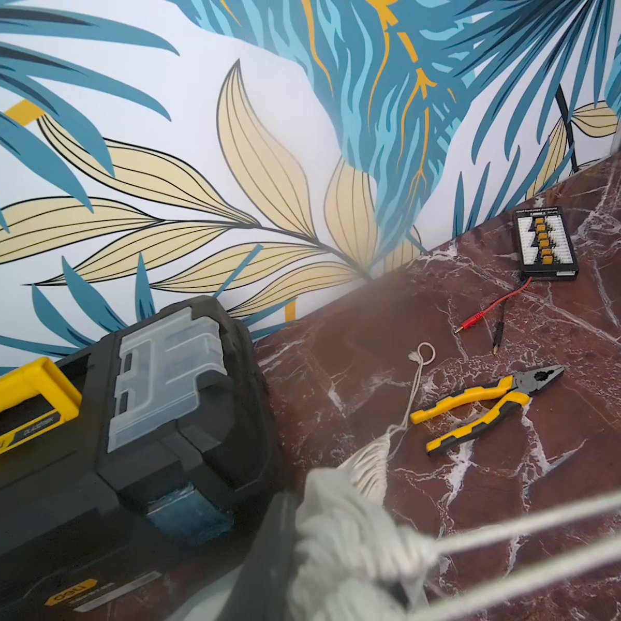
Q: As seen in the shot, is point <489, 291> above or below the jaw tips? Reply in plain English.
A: Point <489, 291> appears above the jaw tips in the shot.
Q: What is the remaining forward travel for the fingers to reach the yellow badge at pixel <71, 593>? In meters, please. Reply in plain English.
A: The fingertips would draw level with the yellow badge at pixel <71, 593> after a forward move of 0.116 m.
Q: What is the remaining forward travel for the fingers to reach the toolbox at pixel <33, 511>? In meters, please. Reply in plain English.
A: The fingertips would draw level with the toolbox at pixel <33, 511> after a forward move of 0.111 m.
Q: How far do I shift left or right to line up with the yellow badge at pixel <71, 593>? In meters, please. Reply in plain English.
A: Measured sideways from the fingers, the position of the yellow badge at pixel <71, 593> is 0.229 m left.
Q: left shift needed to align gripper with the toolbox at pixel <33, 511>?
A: yes
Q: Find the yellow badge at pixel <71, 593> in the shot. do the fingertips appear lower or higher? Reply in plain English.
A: The fingertips are higher in the shot.
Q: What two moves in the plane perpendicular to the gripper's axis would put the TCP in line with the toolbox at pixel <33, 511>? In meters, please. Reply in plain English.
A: The in-plane displacement from the gripper axis to the toolbox at pixel <33, 511> amounts to 0.216 m left and 0.163 m down.
